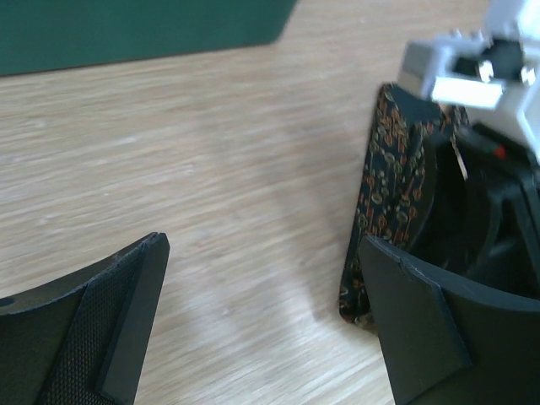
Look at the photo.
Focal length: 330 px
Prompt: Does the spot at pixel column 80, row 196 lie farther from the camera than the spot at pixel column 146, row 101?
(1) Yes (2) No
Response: 2

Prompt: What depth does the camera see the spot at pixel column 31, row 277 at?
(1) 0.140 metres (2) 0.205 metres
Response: 2

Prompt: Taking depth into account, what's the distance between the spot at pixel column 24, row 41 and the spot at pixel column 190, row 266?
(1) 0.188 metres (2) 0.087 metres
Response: 1

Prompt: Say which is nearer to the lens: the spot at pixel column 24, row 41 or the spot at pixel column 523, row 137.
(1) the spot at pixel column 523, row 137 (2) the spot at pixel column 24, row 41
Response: 1

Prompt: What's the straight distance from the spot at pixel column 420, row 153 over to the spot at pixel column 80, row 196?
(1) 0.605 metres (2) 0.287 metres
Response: 2

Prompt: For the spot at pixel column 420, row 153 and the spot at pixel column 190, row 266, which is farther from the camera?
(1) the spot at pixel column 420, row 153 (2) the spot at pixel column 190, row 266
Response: 1

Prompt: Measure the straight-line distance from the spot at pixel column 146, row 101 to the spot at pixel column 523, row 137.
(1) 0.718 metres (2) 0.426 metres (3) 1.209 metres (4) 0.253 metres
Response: 4

